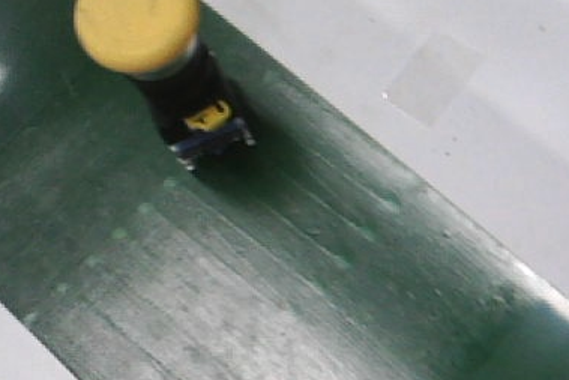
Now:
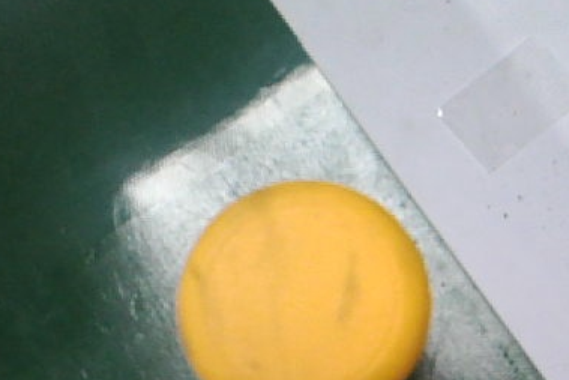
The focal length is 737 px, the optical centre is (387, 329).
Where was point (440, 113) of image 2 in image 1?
[385, 95]
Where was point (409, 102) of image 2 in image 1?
[361, 94]
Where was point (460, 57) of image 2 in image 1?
[389, 55]
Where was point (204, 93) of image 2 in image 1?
hidden
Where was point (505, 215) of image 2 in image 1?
[446, 153]
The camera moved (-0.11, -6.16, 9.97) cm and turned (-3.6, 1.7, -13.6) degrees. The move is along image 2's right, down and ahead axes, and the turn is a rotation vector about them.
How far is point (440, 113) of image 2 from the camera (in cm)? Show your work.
In image 1: (385, 95)
Lens distortion: small
Corrected for the turn = (385, 95) rotated by (3.6, -1.7, 13.6) degrees = (425, 47)
Parallax in y = 47 − 113 = -66 px
Pixels from centre = 47 − 329 = -282 px
Depth = (focal length × move down − pixels from centre × move ahead) ÷ parallax = (737 × (-6.16) − (-282) × 9.97) ÷ (-66) = (-4539.92 − (-2811.54)) ÷ (-66) = -1728.38 ÷ (-66) = 26.2 cm
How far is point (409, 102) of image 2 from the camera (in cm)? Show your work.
In image 1: (361, 94)
Lens distortion: small
Corrected for the turn = (361, 94) rotated by (3.6, -1.7, 13.6) degrees = (401, 40)
Parallax in y = 40 − 102 = -62 px
Pixels from centre = 40 − 329 = -289 px
Depth = (focal length × move down − pixels from centre × move ahead) ÷ parallax = (737 × (-6.16) − (-289) × 9.97) ÷ (-62) = (-4539.92 − (-2881.33)) ÷ (-62) = -1658.59 ÷ (-62) = 26.8 cm
